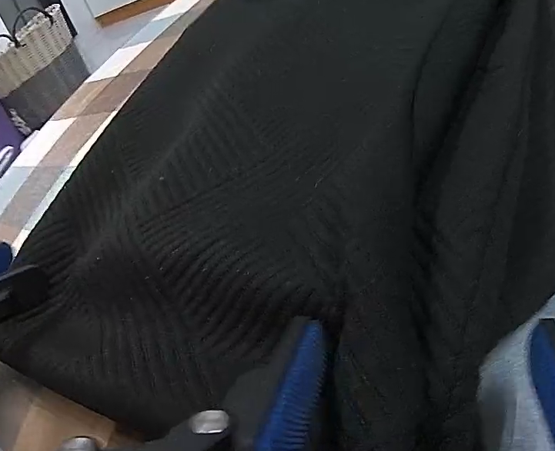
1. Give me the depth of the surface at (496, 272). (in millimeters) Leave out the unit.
135
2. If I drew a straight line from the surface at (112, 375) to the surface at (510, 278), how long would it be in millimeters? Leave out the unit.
152
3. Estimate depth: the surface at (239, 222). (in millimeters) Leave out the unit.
181
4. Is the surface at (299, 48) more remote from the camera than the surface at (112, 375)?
yes
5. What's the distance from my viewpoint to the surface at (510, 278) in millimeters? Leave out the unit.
146
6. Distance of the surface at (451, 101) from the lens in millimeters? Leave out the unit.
185
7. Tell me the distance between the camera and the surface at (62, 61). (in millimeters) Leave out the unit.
1516
